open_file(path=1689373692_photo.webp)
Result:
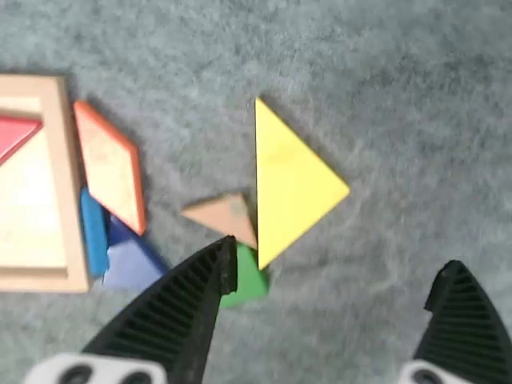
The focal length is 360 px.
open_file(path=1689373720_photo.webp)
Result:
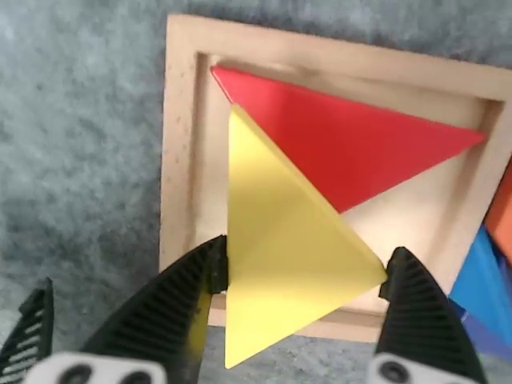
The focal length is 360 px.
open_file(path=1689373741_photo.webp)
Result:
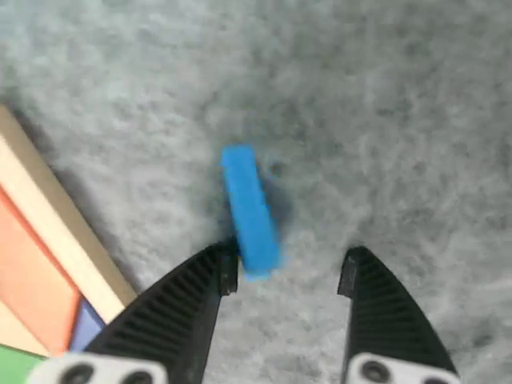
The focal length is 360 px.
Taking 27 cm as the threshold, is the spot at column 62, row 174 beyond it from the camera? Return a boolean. false
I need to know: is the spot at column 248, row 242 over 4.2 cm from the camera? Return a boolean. true
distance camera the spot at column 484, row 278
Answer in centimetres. 12.3 cm
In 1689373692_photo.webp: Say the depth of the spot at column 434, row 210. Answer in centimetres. 20.6 cm
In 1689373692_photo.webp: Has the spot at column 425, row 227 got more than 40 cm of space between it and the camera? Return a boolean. false
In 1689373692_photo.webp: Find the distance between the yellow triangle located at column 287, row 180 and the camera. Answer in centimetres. 19.4 cm
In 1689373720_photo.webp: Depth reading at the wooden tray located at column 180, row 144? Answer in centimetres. 14.2 cm
